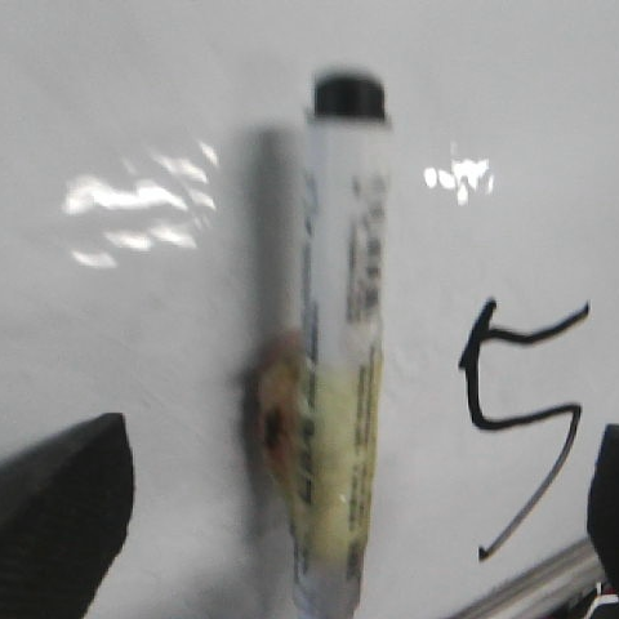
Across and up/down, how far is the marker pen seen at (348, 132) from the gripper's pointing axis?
Shift 0.003 m left and 0.058 m up.
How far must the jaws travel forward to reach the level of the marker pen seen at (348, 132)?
It's 0.011 m.
